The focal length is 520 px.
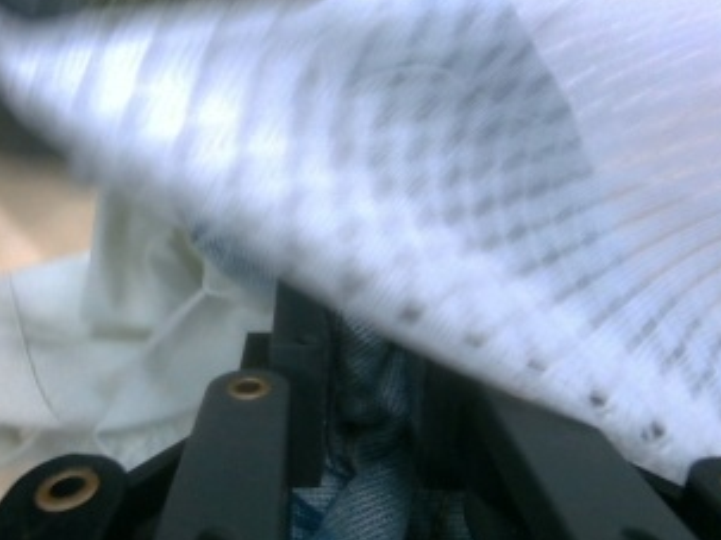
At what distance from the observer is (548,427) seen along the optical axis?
6.5 centimetres

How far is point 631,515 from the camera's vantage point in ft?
0.170

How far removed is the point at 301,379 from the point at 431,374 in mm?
18

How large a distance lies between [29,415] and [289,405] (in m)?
0.152

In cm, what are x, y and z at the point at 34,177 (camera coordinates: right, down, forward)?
(-16.7, -4.8, 24.8)

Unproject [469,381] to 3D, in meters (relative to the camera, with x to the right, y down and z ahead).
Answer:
(0.015, 0.015, 0.073)

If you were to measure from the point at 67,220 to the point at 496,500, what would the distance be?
9.42 inches

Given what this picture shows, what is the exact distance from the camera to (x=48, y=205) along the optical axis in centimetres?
24.0

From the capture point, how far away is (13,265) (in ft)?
0.735

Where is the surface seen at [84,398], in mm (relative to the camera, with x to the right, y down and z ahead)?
(-98, 46, 174)

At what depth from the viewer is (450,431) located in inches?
2.97

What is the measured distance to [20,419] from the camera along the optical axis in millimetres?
168

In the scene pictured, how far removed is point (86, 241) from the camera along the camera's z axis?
231 millimetres

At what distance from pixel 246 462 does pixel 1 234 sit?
0.243 meters

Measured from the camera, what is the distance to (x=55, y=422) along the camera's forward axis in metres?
0.172

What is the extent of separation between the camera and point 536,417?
6.7 centimetres
